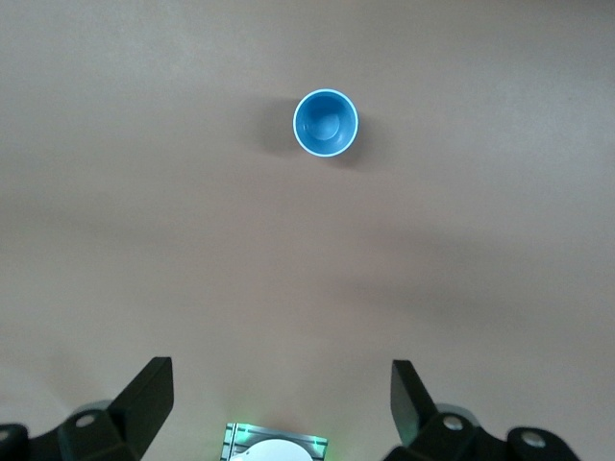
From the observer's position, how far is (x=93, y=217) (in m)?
0.586

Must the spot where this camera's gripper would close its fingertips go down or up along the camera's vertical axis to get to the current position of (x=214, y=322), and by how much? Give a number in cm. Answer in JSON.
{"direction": "down", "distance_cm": 9.5}

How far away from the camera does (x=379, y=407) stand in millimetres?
680

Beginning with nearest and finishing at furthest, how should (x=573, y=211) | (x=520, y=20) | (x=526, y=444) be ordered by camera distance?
(x=526, y=444)
(x=520, y=20)
(x=573, y=211)

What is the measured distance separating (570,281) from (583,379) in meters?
0.197

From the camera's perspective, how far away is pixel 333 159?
1.834 ft

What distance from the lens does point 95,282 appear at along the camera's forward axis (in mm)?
618

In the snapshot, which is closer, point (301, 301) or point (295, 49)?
point (295, 49)

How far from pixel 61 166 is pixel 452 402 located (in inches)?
30.25

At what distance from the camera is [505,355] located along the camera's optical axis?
64.6cm

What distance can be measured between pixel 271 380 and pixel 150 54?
561mm

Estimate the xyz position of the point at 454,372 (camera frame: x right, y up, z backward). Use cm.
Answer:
(25.6, -24.9, -65.6)

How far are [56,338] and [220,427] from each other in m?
0.336

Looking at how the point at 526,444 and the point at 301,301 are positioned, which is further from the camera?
the point at 301,301

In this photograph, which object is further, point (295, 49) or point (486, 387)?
point (486, 387)

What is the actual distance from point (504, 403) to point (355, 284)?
36.5cm

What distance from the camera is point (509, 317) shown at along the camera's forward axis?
2.055 ft

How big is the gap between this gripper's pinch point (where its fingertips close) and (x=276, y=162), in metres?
0.432

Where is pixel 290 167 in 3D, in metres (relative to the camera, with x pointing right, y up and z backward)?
(-0.029, 0.097, -0.563)

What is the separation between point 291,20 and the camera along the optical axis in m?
0.507

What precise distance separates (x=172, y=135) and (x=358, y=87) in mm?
282

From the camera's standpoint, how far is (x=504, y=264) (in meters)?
0.601

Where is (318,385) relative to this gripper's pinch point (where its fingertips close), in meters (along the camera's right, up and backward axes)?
(0.026, -0.217, -0.505)

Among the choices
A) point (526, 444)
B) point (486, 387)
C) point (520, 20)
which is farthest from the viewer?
point (486, 387)

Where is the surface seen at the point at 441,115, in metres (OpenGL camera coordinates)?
(0.192, 0.170, -0.540)

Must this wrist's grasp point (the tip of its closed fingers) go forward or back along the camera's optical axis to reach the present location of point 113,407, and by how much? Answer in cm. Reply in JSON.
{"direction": "back", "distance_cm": 5.0}

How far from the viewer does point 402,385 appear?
0.424 feet
